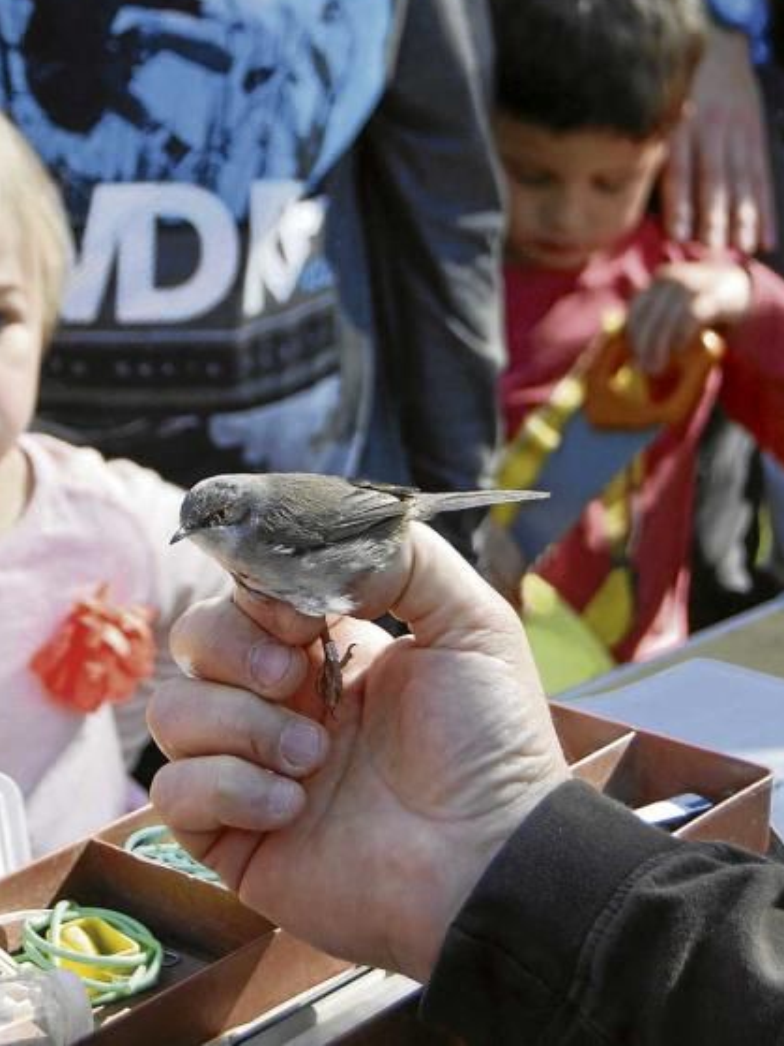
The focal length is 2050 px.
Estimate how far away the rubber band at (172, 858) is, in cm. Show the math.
Opposite edges: (122, 843), (221, 884)
Actual size ≈ 3.3 cm
Size in pixels = √((221 - 122)² + (884 - 843)²) = 107 px
Distance = focal length × actual size / size in pixels = 2050 × 3.3 / 107 = 63.2 cm
